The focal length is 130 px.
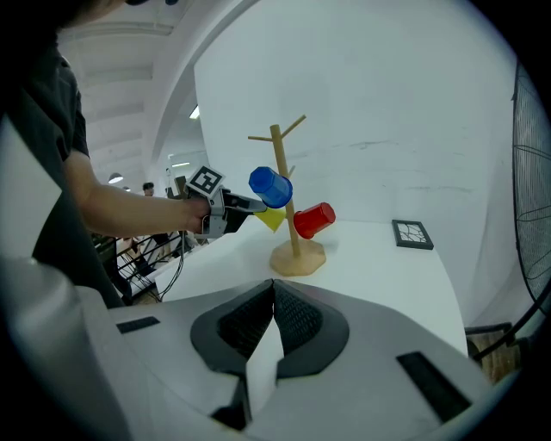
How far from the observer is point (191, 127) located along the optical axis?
3062mm

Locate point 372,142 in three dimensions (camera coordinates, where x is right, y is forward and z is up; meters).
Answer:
(0.326, 0.340, 0.254)

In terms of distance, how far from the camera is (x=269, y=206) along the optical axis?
11.02 inches

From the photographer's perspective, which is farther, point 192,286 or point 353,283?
point 192,286

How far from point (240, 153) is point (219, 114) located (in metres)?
0.345

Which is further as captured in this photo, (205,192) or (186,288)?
(186,288)

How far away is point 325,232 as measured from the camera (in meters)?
0.459

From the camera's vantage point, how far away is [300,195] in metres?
0.586

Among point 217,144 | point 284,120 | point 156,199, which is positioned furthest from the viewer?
point 217,144

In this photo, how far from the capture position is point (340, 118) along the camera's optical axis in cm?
36.5

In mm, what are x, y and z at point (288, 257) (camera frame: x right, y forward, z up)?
(38, 355, -112)

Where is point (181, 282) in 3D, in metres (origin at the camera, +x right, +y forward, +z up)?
(-0.300, 0.336, -0.204)

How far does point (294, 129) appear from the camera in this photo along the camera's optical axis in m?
0.478

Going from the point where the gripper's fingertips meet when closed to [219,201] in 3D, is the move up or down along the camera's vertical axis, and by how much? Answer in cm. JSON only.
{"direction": "up", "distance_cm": 8.7}

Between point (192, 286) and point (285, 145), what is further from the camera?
point (285, 145)

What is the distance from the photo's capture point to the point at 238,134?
25.80 inches

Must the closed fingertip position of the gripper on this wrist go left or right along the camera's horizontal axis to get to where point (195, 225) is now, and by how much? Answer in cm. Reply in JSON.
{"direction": "left", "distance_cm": 17.2}

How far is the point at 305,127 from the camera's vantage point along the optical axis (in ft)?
1.472

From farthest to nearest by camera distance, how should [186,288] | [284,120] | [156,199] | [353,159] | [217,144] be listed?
[217,144] → [284,120] → [353,159] → [186,288] → [156,199]

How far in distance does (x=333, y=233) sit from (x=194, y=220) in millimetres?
426

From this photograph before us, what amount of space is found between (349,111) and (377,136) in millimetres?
130

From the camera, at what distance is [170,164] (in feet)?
10.898

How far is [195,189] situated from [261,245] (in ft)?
1.000

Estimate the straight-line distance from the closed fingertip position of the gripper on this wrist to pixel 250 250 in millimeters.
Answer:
363

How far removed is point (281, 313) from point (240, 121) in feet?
2.712

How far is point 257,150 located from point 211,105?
1.851ft

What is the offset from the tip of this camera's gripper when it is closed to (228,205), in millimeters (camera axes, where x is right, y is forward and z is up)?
(-101, 181, 82)
